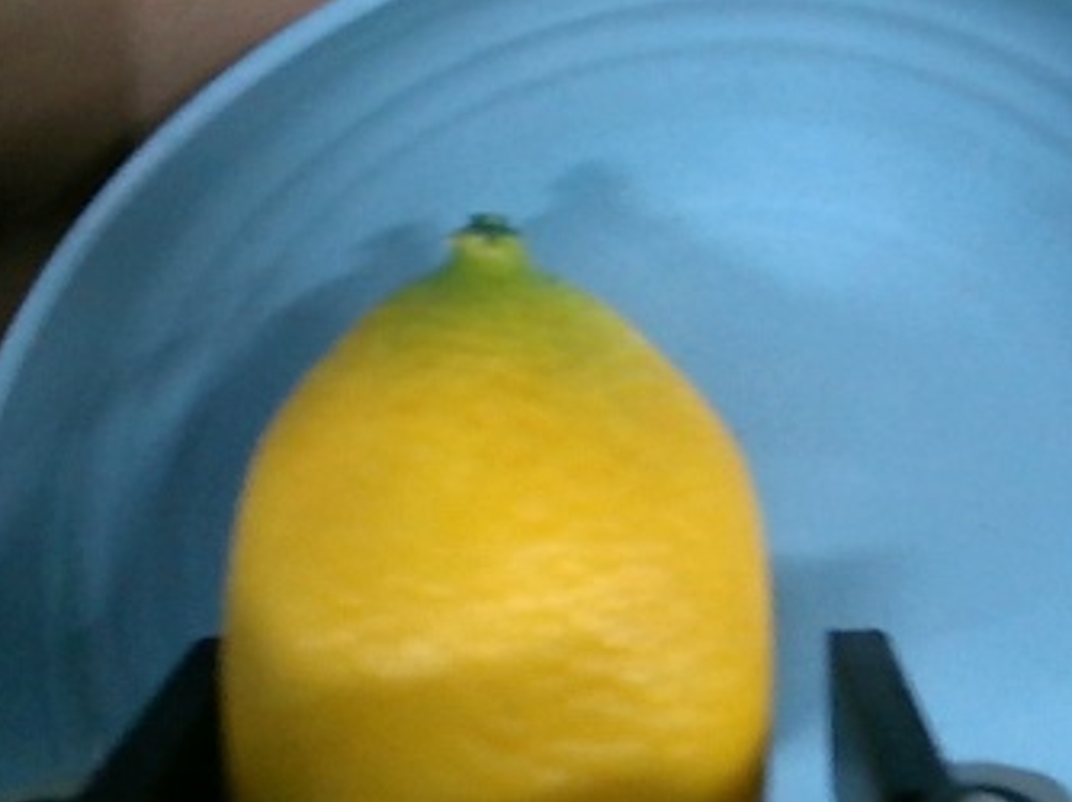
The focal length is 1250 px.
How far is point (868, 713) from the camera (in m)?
0.132
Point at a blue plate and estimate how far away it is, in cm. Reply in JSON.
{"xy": [1038, 312], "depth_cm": 16.2}
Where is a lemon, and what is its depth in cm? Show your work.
Position in the image: (495, 601)
Opposite edges: (226, 601), (771, 601)
Size in pixels = 771 − 226 = 545 px
Real size ≈ 5.4 cm
Distance = focal length × real size ÷ size in pixels = 1250 × 5.4 ÷ 545 = 12.4 cm
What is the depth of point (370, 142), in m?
0.146
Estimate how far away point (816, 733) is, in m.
0.176
